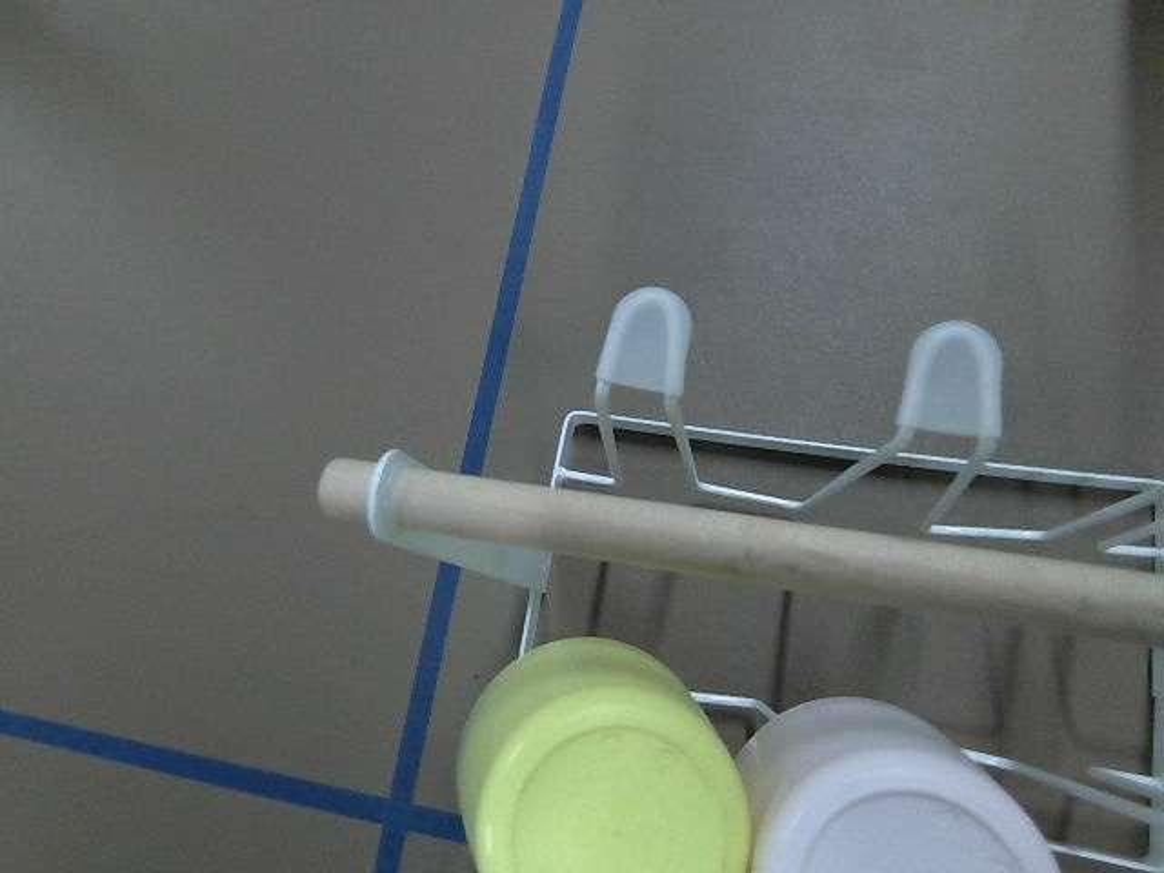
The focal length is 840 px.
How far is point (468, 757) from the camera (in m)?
0.197
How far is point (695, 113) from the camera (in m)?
0.389
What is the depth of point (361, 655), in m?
0.350
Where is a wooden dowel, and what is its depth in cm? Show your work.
Position in the image: (764, 546)
Opposite edges: (778, 585), (788, 522)
Size in pixels = sqrt((788 - 778)^2 + (585 - 522)^2) = 64 px
Actual size ≈ 1.2 cm
Depth = focal length * actual size / size in pixels = 840 * 1.2 / 64 = 15.8 cm
